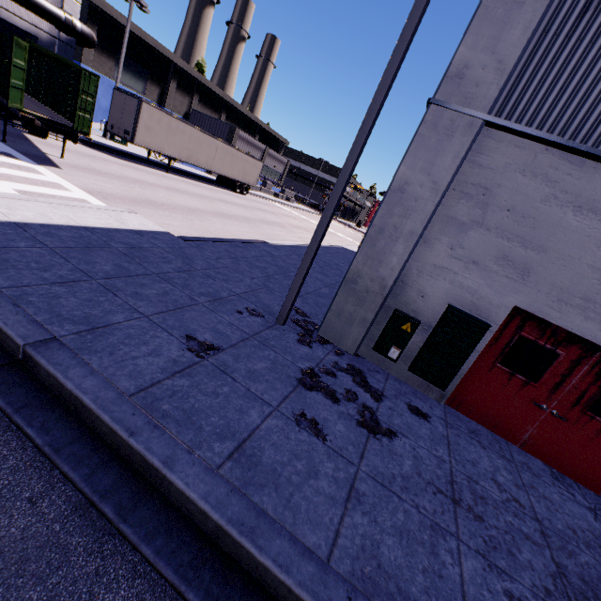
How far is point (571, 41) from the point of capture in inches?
181

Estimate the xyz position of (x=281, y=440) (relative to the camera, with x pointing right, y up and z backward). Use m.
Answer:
(-0.23, -1.67, -3.57)

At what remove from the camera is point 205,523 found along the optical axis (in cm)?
258

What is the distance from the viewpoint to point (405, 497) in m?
3.57

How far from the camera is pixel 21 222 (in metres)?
5.83

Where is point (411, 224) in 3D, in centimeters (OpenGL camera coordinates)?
(210, 143, -568)

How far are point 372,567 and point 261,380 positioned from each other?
8.06ft

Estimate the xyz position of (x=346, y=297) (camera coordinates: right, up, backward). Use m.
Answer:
(0.97, 0.07, -6.40)

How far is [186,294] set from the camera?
19.5 ft

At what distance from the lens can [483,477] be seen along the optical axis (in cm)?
454

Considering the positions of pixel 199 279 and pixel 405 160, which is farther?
pixel 199 279

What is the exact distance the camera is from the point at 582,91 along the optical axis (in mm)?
4645

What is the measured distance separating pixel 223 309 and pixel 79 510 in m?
3.91

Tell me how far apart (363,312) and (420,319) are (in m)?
1.13

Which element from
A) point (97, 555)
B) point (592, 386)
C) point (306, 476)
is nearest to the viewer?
point (97, 555)

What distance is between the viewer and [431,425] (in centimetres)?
527

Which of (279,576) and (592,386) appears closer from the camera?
(279,576)

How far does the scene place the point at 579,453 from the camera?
216 inches

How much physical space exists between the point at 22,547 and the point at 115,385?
145cm

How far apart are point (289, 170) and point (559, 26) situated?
251 ft

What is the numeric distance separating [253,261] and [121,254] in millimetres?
4242

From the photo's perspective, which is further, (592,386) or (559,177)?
(592,386)

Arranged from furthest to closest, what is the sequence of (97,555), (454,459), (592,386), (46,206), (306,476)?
(46,206) → (592,386) → (454,459) → (306,476) → (97,555)
